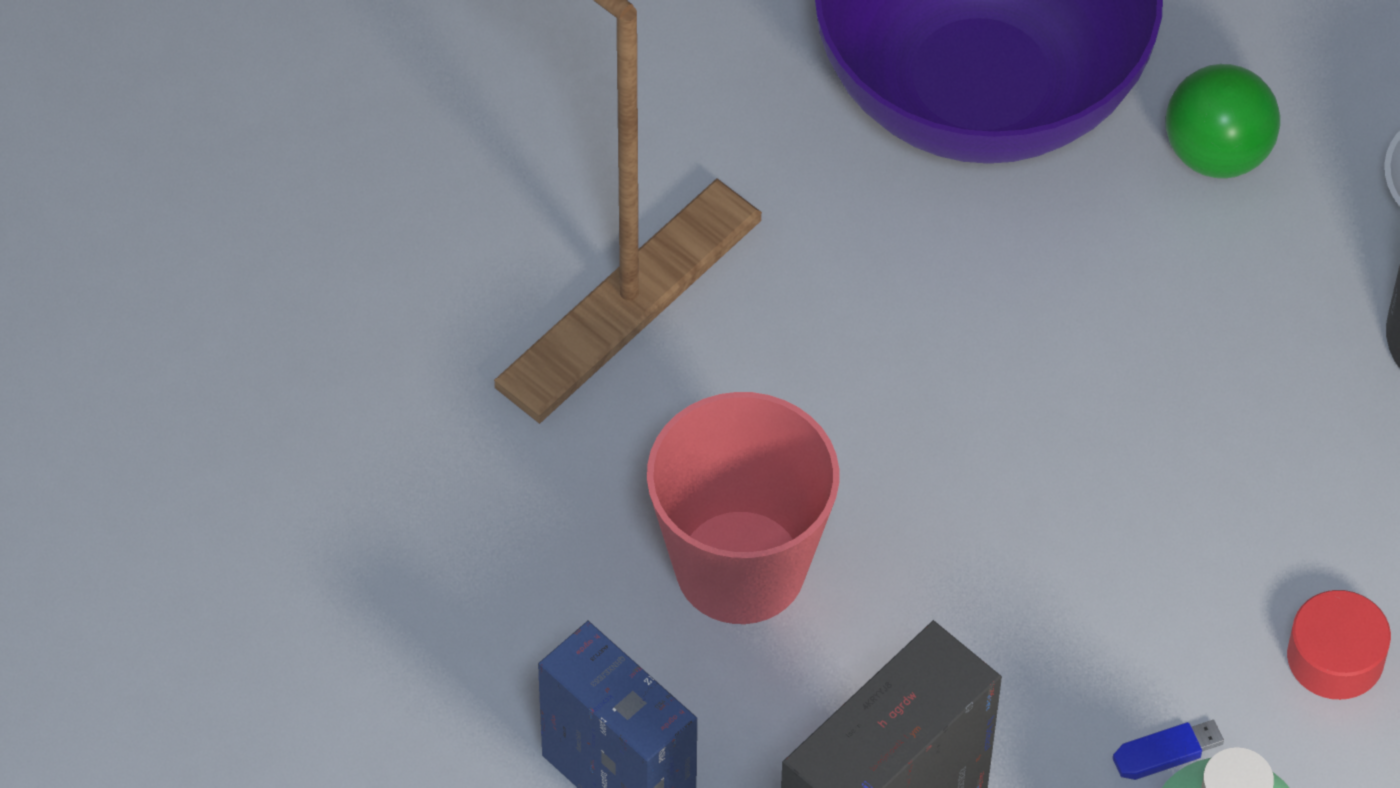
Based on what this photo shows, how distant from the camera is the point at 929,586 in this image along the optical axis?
2.319 metres

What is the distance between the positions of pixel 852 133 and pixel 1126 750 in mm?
371

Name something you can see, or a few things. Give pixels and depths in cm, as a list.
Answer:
- cup (742,501): 232.9 cm
- USB stick (1166,749): 226.6 cm

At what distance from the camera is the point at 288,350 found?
2385 mm

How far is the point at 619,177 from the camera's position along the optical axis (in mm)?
2299

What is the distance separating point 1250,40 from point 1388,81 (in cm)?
7.3

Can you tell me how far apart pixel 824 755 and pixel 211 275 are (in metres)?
0.488

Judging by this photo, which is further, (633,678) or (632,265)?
(632,265)

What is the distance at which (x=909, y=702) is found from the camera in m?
2.093

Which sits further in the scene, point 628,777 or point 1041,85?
point 1041,85

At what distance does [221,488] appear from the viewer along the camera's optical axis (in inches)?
92.29

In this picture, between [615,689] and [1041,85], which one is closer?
[615,689]

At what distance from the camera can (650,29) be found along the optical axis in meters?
2.486

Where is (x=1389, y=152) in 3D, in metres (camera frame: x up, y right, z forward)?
(0.120, 0.342, 2.423)

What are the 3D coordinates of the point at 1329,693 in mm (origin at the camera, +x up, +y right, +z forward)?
(-140, 294, 2283)

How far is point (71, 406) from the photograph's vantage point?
7.767ft

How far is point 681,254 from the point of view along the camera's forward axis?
2401mm

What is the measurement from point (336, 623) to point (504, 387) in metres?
0.147
